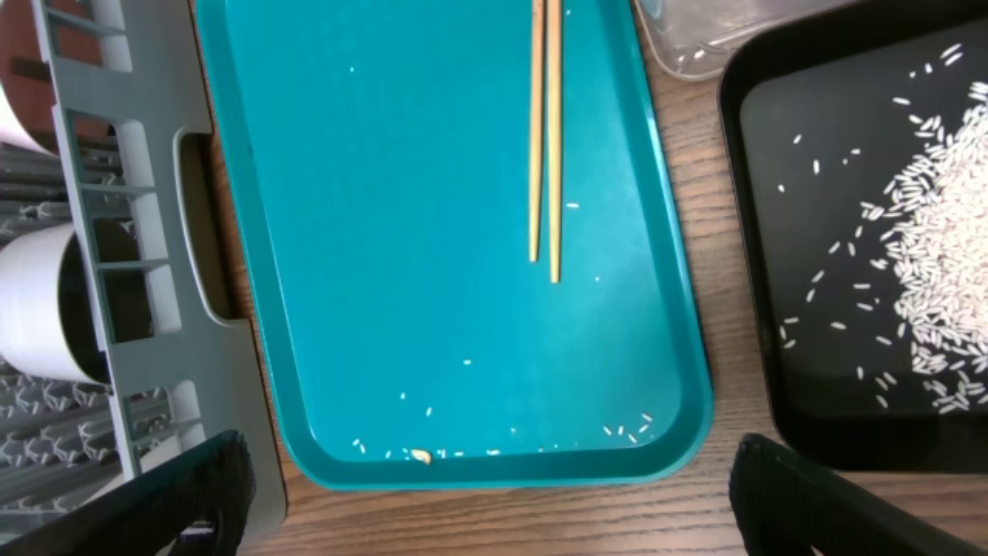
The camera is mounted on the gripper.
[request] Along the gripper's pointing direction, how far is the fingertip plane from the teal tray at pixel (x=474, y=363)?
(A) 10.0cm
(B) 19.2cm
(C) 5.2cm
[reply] (B) 19.2cm
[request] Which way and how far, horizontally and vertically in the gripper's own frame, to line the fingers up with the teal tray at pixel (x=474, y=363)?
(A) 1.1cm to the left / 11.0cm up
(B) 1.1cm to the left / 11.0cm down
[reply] (B) 1.1cm to the left / 11.0cm down
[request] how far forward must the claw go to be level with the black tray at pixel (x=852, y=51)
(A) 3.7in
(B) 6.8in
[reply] (B) 6.8in
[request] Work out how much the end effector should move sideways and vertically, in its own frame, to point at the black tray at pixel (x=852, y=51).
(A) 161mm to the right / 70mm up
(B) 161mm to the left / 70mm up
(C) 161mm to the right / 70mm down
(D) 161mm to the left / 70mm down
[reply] (A) 161mm to the right / 70mm up
